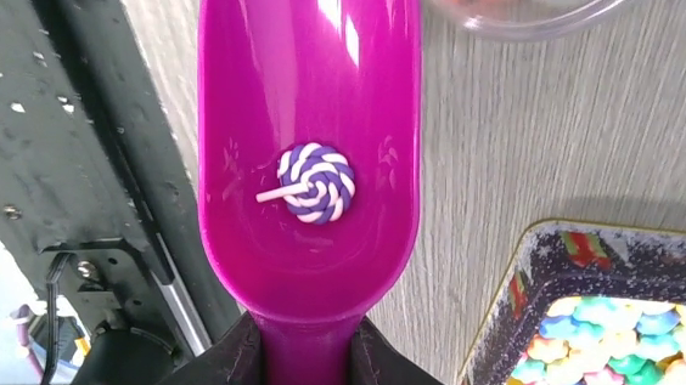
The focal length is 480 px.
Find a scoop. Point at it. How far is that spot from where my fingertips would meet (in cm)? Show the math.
Where the fingertips would meet: pixel (309, 319), depth: about 14.9 cm
Scoop: pixel (311, 52), depth: about 12.8 cm
Ahead = object depth - fingertip depth = 12.8 - 14.9 = -2.1 cm
Right of the fingertips: about 0.1 cm
Down from the fingertips: about -7.4 cm
Distance = sqrt(ahead^2 + right^2 + down^2) = sqrt((-2.1)^2 + 0.1^2 + (-7.4)^2) = 7.7 cm
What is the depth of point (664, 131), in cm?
21.8
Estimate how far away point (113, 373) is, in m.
0.318
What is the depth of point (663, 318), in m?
0.277
